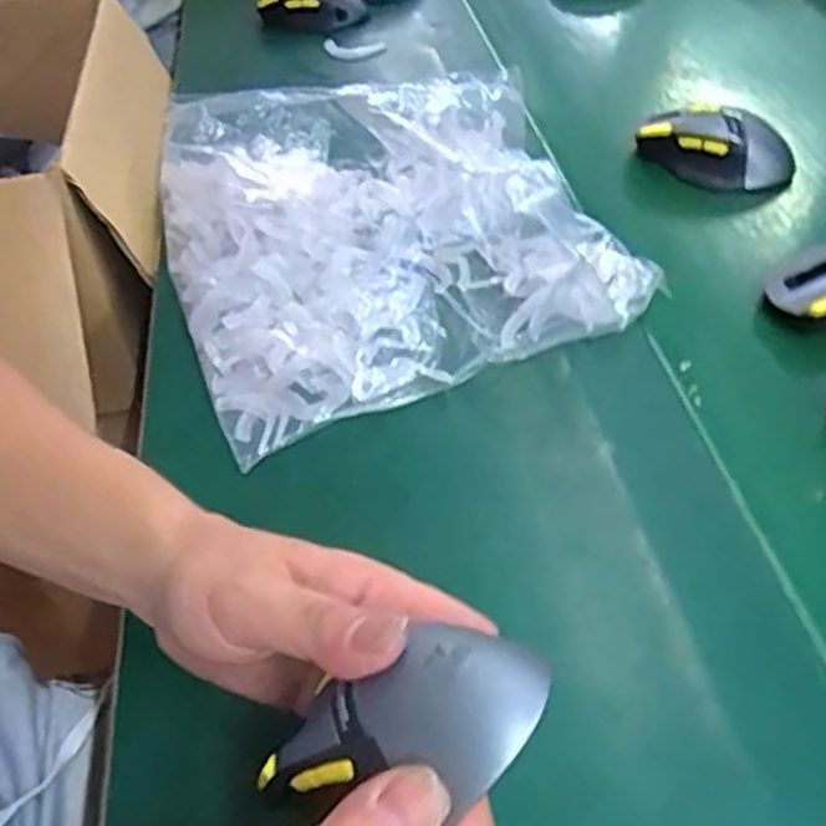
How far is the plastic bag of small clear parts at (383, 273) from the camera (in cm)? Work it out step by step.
Edges: (222, 429), (658, 266)
Physical size ≈ 32.0 cm
Apparent size = √((658 − 222)² + (429 − 266)²) = 465 px
Focal length ≈ 850 px
Depth = focal length × physical size ÷ apparent size = 850 × 32.0 ÷ 465 = 58.5 cm
